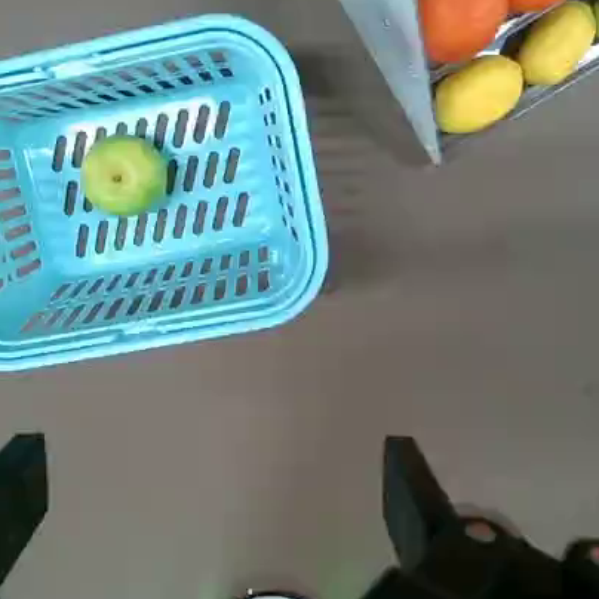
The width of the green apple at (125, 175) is 8 cm.
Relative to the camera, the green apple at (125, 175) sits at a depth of 54 cm.
